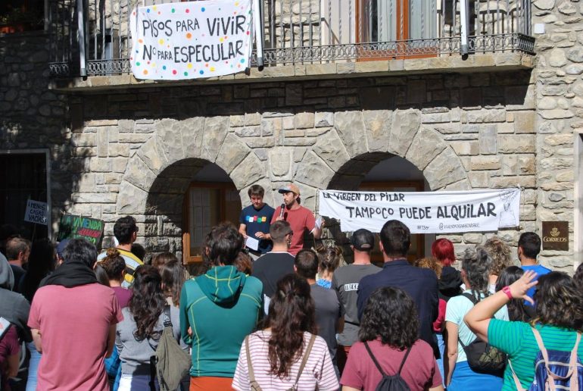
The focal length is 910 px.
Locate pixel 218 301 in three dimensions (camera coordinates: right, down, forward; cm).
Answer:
(-43, 62, 541)

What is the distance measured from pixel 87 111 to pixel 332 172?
12.8ft

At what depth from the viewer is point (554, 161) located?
10.6 meters

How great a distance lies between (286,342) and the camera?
4750 millimetres

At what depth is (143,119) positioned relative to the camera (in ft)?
42.0

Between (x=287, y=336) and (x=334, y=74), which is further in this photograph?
(x=334, y=74)

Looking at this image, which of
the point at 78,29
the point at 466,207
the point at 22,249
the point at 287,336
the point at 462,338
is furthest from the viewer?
the point at 78,29

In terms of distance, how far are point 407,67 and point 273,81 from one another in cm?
191

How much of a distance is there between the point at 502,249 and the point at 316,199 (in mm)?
4793

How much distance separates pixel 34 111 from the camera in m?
13.4

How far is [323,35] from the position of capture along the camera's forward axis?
12.1m

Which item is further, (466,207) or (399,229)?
(466,207)

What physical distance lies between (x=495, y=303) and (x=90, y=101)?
9.64 m

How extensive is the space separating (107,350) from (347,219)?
5761 mm

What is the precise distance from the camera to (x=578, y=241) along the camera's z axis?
1050 cm

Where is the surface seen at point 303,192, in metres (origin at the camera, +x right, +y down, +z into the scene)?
(0.15, -0.03, 11.76)

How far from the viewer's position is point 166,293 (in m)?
6.57

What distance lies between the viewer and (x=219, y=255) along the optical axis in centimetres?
559

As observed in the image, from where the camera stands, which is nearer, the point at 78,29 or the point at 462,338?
the point at 462,338

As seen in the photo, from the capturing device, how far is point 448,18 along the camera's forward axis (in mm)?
11641

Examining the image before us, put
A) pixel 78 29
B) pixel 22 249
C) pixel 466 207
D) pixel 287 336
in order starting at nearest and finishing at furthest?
pixel 287 336 → pixel 22 249 → pixel 466 207 → pixel 78 29

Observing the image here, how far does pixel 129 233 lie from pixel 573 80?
553 cm

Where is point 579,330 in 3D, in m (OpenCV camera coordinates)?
(1.42, 0.66, 4.50)
